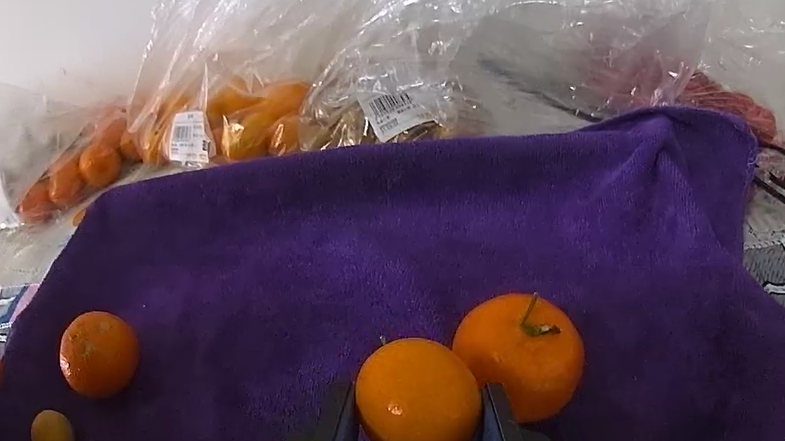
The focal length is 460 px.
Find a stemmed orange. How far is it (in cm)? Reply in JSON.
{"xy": [519, 355], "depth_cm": 12.8}
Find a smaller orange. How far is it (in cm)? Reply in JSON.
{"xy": [419, 400], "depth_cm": 10.3}
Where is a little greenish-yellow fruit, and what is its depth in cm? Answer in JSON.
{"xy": [52, 429], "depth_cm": 14.5}
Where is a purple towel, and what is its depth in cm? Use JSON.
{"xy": [410, 237], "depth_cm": 21.0}
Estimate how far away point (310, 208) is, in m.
0.23
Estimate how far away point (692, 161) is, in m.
0.18
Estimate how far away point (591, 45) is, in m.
0.19
